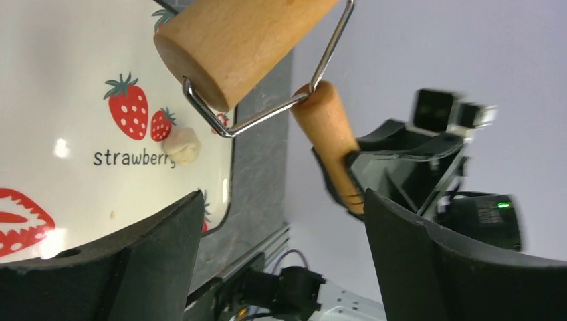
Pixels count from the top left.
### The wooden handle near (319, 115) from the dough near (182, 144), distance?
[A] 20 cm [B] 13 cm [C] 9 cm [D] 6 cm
A

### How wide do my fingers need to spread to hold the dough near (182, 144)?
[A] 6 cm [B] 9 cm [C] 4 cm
C

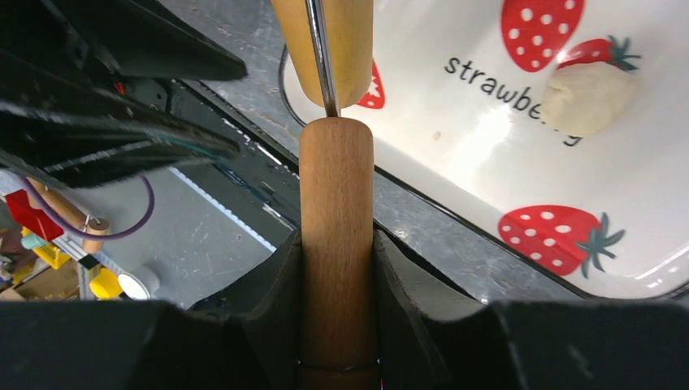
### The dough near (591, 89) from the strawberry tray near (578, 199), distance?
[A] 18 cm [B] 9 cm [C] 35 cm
B

